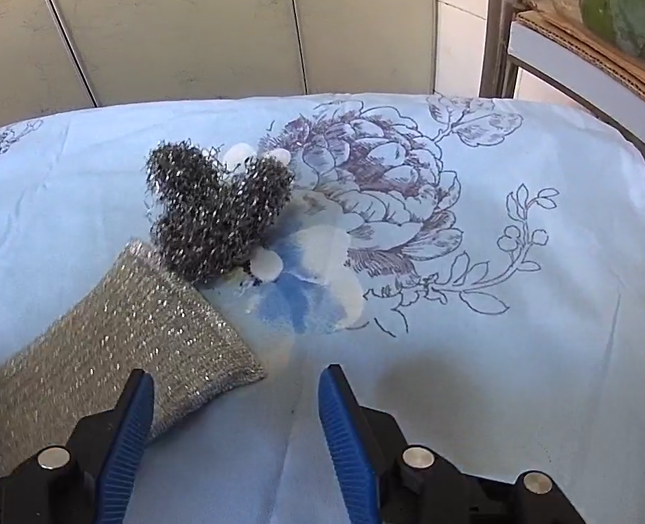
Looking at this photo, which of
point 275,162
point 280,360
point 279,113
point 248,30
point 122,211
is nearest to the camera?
point 280,360

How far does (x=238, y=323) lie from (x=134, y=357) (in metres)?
0.045

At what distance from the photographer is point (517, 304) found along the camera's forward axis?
0.170 m

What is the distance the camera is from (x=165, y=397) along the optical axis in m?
0.144

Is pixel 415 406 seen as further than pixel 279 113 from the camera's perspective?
No

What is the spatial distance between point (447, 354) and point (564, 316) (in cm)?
5.9

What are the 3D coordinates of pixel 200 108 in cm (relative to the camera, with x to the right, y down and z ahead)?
(-7.5, -9.9, 25.0)

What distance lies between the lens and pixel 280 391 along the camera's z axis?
0.152 metres

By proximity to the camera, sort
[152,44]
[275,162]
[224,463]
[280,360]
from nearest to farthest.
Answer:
[224,463]
[280,360]
[275,162]
[152,44]

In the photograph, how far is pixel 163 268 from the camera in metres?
0.175

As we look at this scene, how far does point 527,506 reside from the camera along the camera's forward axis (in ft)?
0.215

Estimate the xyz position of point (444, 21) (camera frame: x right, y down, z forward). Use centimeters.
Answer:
(31.5, -55.8, 86.0)

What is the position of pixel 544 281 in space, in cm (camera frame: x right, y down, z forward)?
(10.3, 0.8, 17.5)

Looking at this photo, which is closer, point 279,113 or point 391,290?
point 391,290

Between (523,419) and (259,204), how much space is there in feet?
0.456

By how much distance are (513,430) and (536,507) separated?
0.079m

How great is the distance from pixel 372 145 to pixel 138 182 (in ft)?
0.446

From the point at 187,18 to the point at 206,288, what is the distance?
60.7 cm

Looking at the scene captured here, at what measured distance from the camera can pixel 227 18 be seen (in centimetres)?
62.9

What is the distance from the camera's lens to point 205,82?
692mm

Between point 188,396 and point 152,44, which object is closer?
point 188,396

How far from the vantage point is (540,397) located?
0.144 meters

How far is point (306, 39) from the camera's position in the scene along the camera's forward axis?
742 mm
